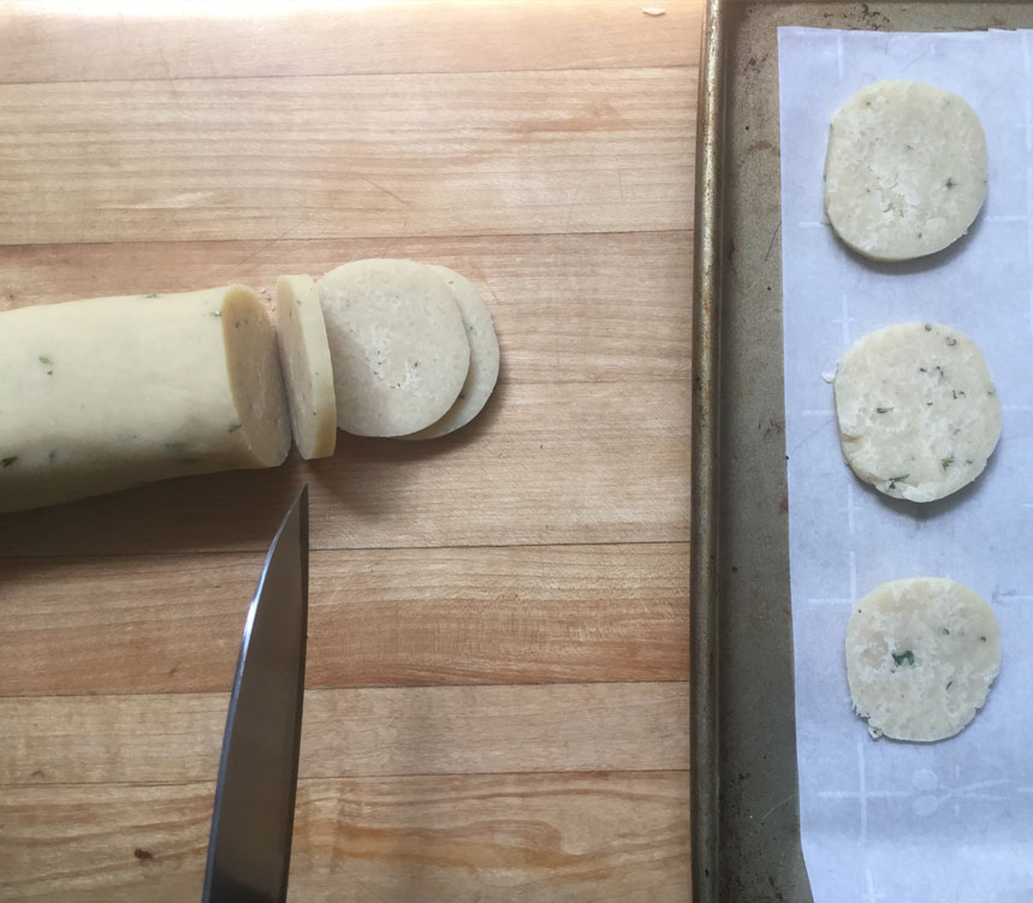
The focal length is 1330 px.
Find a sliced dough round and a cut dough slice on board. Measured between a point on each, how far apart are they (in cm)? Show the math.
Sliced dough round: pixel (916, 410), depth ≈ 37.9 cm
Cut dough slice on board: pixel (306, 364), depth ≈ 36.1 cm
Difference across the image ≈ 17.2 cm
Depth difference = 37.9 - 36.1 = 1.8 cm
Distance = sqrt(difference across the image^2 + depth difference^2) = sqrt(17.2^2 + 1.8^2) = 17.3 cm
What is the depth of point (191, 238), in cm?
39.3
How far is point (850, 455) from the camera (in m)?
0.38
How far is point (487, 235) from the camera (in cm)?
39.4
